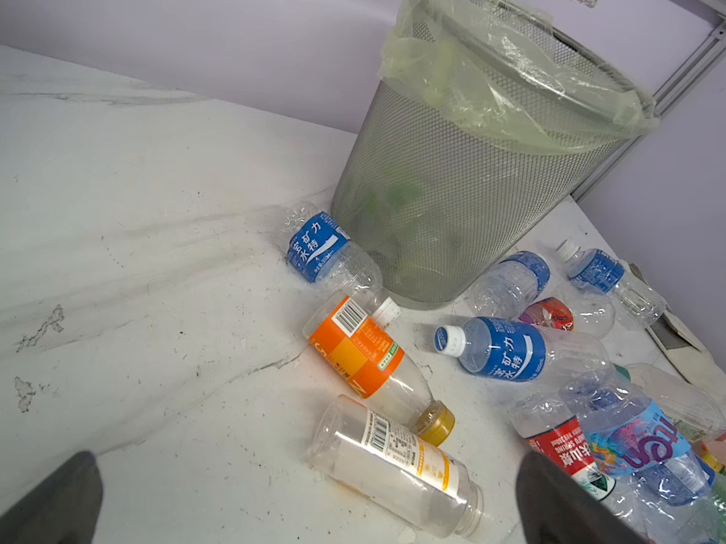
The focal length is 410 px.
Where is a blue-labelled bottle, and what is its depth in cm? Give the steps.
Location: (509, 350)
Endpoints: (518, 381), (528, 325)
Span in pixels = √((528 − 518)² + (381 − 325)²) = 57 px
Physical span ≈ 5.9 cm
Distance = focal length × physical span / span in pixels = 410 × 5.9 / 57 = 42.4 cm
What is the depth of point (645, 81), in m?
0.801
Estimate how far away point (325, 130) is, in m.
0.725
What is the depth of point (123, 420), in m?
0.326
